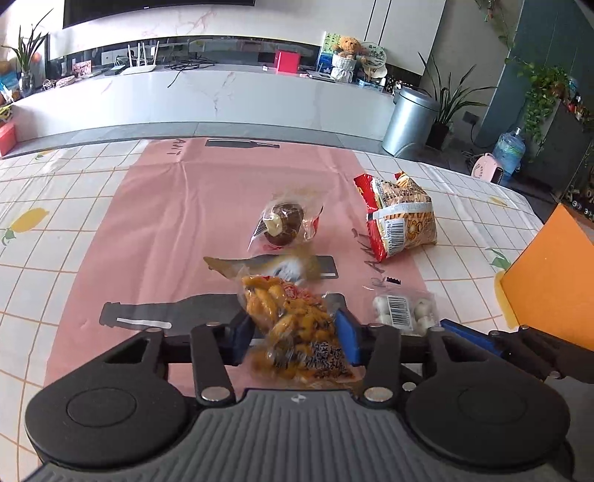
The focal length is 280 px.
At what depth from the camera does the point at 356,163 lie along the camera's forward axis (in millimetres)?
368

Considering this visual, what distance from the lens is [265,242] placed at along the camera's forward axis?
23.0 cm

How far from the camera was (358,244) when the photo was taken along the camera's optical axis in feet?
0.822

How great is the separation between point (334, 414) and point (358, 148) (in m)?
1.555

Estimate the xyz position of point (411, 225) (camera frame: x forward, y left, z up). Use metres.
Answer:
(0.228, -0.099, 0.019)

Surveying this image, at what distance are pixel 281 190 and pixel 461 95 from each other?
2.077 metres

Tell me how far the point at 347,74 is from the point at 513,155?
1538mm

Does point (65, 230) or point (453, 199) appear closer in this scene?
point (65, 230)

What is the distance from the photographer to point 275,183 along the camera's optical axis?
0.962 ft

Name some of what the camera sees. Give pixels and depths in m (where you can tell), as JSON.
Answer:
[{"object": "wrapped brown cake", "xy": [284, 223], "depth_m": 0.211}, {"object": "silver bin", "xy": [408, 122], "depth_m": 1.347}, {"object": "red-yellow chip bag", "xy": [401, 219], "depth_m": 0.227}, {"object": "flat yellowish packet", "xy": [260, 265], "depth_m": 0.208}, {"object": "checked tablecloth", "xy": [56, 241]}, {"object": "pink mat", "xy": [167, 223], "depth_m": 0.225}]

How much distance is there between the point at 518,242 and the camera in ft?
1.074

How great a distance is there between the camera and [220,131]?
1.311 metres

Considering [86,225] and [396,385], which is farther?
[86,225]

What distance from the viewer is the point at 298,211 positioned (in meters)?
0.214

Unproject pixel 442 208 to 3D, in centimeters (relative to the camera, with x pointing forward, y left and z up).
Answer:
(33.3, -19.5, 5.3)

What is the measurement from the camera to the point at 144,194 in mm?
246

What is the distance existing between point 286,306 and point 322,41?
1.746 m

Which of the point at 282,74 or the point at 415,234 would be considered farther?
the point at 282,74
